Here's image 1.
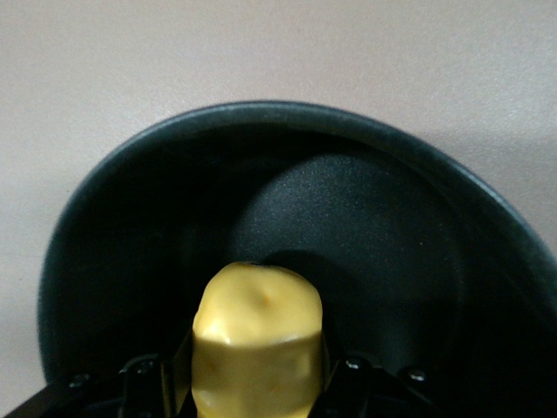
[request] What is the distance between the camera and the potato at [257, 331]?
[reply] 136 millimeters
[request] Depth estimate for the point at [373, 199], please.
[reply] 161 millimeters
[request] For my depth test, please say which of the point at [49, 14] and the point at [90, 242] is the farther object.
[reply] the point at [49, 14]
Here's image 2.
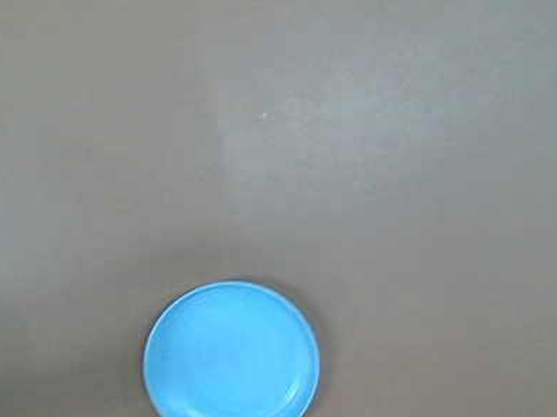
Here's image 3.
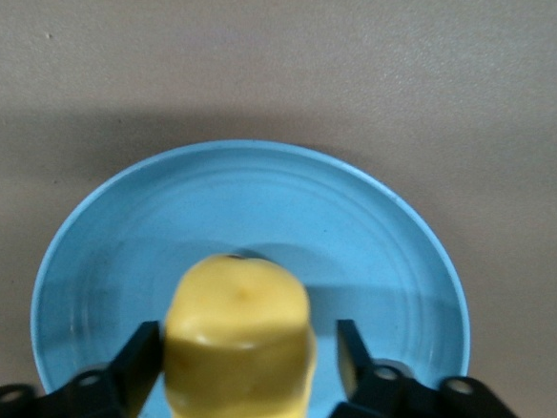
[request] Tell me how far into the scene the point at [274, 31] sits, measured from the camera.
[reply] 151 millimeters
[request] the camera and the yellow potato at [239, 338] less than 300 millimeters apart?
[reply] yes
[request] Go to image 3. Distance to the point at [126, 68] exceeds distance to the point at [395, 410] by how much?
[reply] 60 millimeters
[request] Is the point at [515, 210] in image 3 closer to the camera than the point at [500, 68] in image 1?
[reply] no
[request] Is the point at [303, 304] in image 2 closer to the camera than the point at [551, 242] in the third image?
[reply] no
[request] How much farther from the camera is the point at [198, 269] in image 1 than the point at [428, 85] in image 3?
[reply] 32 millimeters
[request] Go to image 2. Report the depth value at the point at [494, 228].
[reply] 628 millimeters
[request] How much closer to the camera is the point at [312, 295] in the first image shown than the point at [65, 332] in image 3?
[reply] 28 millimeters
